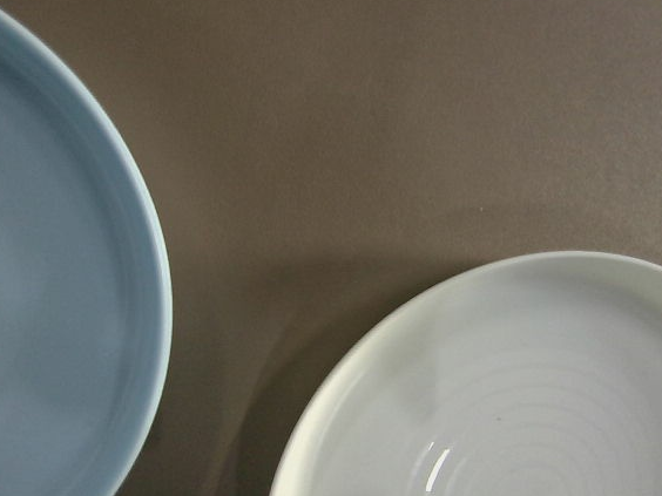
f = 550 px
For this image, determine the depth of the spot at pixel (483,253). I'd estimate 0.185 m.
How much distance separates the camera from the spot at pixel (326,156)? Close to 0.173 m.
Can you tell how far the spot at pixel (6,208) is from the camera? It's 0.151 m away.
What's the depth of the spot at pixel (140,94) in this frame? I'd estimate 0.162 m.
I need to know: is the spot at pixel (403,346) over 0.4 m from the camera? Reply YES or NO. NO.
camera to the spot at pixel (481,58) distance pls 0.180 m from the camera.
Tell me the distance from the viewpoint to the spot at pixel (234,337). Looks like 0.172 m.
